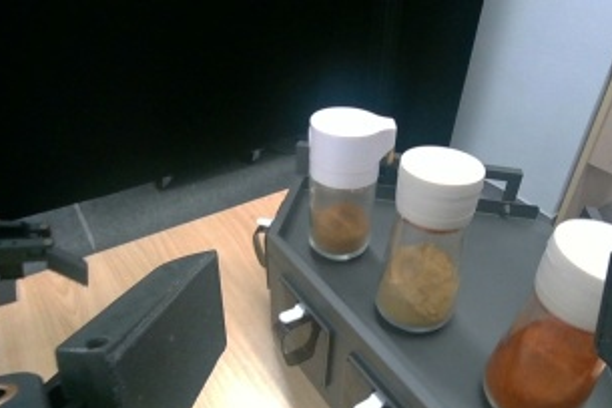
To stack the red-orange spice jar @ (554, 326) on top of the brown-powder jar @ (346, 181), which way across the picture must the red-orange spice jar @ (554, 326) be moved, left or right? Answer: Left.
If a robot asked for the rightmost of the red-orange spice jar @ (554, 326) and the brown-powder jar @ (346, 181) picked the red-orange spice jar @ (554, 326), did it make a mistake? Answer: No.
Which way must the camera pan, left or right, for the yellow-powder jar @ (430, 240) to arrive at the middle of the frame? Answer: Right.
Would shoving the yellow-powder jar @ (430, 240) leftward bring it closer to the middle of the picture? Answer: Yes.
